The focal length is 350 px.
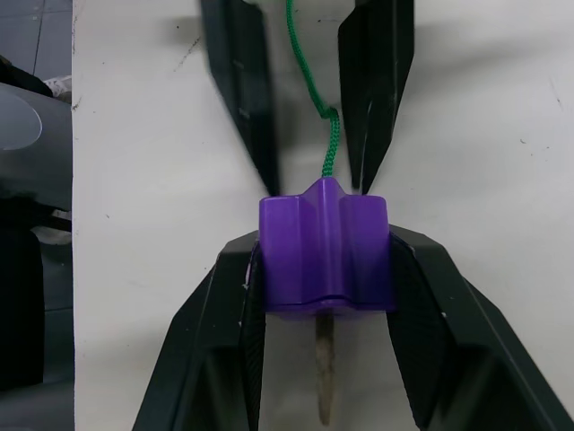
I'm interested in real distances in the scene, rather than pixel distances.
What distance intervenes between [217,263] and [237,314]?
0.048 feet

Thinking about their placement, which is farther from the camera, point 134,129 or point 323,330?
point 134,129

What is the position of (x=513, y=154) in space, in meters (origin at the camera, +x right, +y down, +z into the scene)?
(0.077, -0.020, 0.118)

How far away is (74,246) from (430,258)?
0.338 feet

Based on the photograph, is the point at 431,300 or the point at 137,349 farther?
the point at 137,349

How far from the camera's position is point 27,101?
278 mm

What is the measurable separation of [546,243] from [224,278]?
10.1 centimetres

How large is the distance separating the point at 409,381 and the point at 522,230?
2.61 inches

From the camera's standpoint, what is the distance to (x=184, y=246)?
10.8cm

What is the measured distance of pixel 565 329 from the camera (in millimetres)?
99

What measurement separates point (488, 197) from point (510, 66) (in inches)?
2.20

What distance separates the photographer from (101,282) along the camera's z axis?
10.5 cm

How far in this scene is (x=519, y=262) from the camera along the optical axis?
105mm

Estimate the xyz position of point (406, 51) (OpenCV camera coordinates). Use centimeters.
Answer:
(3.3, -4.3, 9.4)

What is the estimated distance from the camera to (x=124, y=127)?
0.123 m

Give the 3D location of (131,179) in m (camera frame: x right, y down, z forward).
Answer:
(-0.052, -0.011, 0.116)

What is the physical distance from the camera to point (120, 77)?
0.426 ft

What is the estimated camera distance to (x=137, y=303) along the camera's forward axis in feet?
0.338

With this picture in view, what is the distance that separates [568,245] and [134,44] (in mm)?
167

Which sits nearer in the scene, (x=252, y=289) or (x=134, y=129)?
(x=252, y=289)

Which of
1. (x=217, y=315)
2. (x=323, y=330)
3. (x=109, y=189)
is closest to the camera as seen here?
(x=217, y=315)

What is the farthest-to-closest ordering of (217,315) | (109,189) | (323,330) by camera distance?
1. (109,189)
2. (323,330)
3. (217,315)

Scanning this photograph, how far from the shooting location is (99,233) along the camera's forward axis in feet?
0.361
